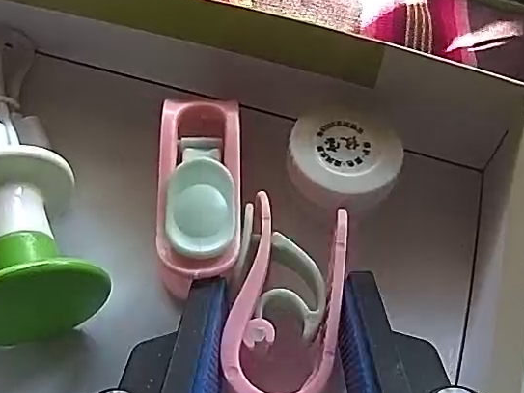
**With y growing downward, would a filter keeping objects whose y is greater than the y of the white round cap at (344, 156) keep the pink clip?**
Yes.

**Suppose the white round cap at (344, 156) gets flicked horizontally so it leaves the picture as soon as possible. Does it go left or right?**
Right.

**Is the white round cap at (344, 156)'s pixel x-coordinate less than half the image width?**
No.

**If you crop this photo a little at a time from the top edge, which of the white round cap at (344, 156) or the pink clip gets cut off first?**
The white round cap.

